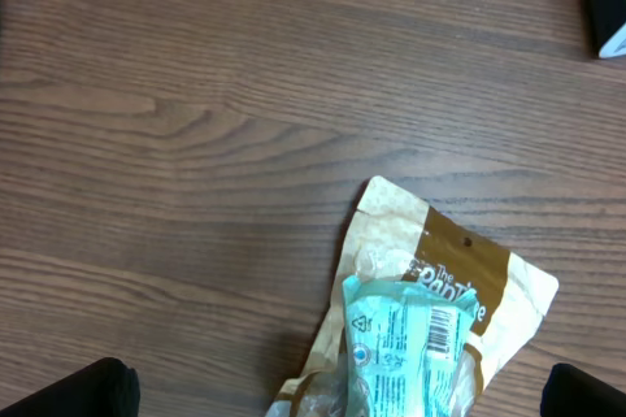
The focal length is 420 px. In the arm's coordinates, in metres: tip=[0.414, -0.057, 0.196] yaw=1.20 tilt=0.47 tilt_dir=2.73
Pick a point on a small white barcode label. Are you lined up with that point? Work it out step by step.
Small white barcode label: pixel (442, 320)
Spot straight below the gripper: (324, 287)
Gap right in the picture ≈ 0.068 m
Gap up in the picture ≈ -0.012 m
Picture right, in the arm's axes = (cos(yaw), sin(yaw)) = (cos(1.20), sin(1.20)) = (0.362, 0.932)
Picture up, in the arm's axes = (-sin(yaw), cos(yaw)) = (-0.932, 0.362)
Move = gap right × picture right + gap up × picture up = 0.068 × (0.362, 0.932) + (-0.012) × (-0.932, 0.362) = (0.036, 0.059) m
New position = tip + move = (0.414, -0.057) + (0.036, 0.059) = (0.450, 0.002) m
Length of the move = √(0.036² + 0.059²) = 0.069 m
Lined up (within 0.02 m)? 0.069 ≥ 0.02, so no
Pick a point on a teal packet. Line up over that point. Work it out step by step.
Teal packet: pixel (407, 325)
Spot straight below the gripper: (324, 287)
Gap right in the picture ≈ 0.048 m
Gap up in the picture ≈ -0.015 m
Picture right, in the arm's axes = (cos(yaw), sin(yaw)) = (cos(1.20), sin(1.20)) = (0.362, 0.932)
Picture up, in the arm's axes = (-sin(yaw), cos(yaw)) = (-0.932, 0.362)
Move = gap right × picture right + gap up × picture up = 0.048 × (0.362, 0.932) + (-0.015) × (-0.932, 0.362) = (0.031, 0.039) m
New position = tip + move = (0.414, -0.057) + (0.031, 0.039) = (0.445, -0.018) m
Length of the move = √(0.031² + 0.039²) = 0.050 m
Lined up before the move (within 0.02 m)? 0.050 ≥ 0.02, so no
